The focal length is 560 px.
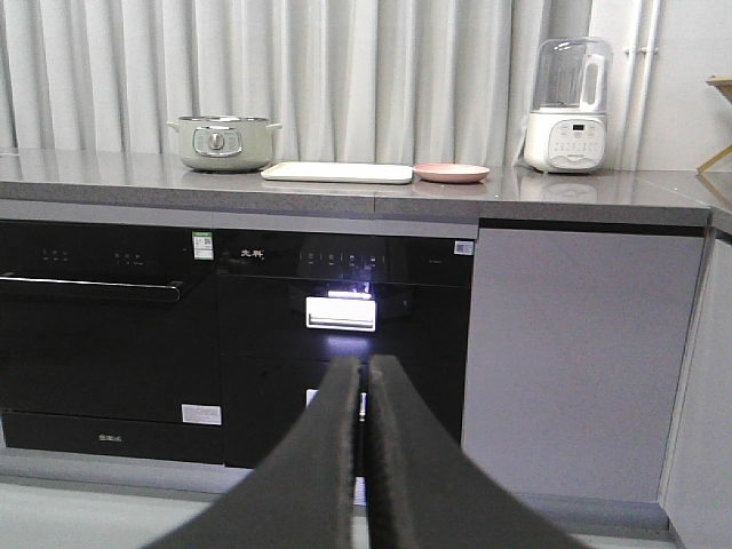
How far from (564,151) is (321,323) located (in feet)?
2.708

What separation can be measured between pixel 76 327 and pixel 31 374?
20.2cm

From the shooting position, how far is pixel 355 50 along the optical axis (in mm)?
1761

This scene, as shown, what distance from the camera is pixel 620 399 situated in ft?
4.301

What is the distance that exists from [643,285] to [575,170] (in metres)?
0.472

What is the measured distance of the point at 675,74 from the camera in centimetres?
168.1

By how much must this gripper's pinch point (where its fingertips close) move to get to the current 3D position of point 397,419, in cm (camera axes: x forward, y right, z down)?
(-3.0, 0.5, -0.4)

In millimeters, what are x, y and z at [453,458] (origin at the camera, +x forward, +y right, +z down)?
(81, 13, 28)

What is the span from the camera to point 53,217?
131.8 cm

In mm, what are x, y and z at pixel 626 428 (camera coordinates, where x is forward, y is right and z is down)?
(1332, 610, 395)

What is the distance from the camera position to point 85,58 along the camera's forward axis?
1881mm

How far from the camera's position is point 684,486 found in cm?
126.2

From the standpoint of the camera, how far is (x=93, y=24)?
1836 mm

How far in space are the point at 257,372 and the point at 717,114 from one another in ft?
4.998

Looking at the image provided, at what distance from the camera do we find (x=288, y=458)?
79 millimetres

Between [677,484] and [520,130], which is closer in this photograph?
[677,484]

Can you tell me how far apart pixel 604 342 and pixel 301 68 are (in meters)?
1.211

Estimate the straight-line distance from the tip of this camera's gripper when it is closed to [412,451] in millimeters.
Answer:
40

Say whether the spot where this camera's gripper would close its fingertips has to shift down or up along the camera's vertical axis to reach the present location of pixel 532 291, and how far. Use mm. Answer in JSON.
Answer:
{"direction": "down", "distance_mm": 42}

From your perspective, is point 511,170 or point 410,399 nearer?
point 410,399

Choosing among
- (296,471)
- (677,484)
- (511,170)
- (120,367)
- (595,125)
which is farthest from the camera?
(511,170)

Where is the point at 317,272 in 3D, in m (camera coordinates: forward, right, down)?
(1.304, -0.108, 0.033)

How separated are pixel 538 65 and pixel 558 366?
0.918 metres

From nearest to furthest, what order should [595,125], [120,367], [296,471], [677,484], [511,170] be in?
[296,471], [677,484], [120,367], [595,125], [511,170]

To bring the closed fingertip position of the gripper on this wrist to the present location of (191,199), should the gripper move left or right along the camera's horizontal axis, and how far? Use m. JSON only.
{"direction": "left", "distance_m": 0.384}

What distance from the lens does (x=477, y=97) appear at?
1.771 m

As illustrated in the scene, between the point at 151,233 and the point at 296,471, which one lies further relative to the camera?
the point at 151,233
